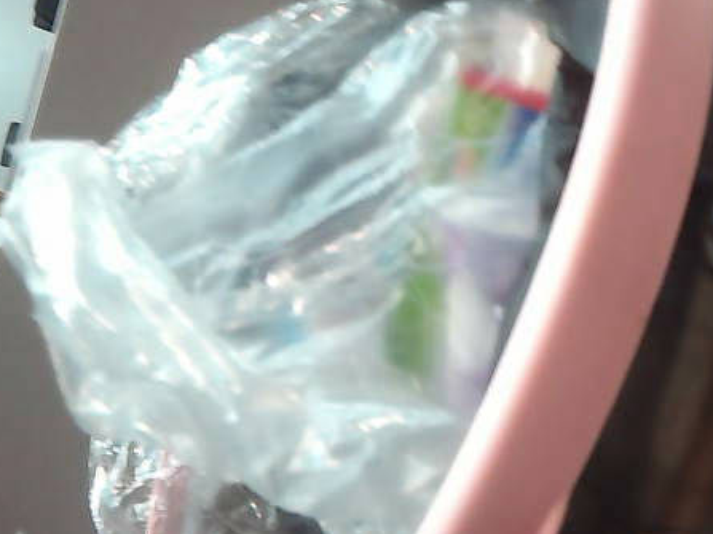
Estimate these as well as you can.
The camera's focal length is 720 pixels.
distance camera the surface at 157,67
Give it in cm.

55.1 centimeters

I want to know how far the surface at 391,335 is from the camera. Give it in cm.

13.2 centimeters

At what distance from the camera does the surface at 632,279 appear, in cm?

8.4 centimeters

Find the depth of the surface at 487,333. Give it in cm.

13.0 centimeters

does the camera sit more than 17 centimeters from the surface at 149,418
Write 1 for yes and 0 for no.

0

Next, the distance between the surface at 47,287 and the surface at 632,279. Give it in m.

0.089 meters

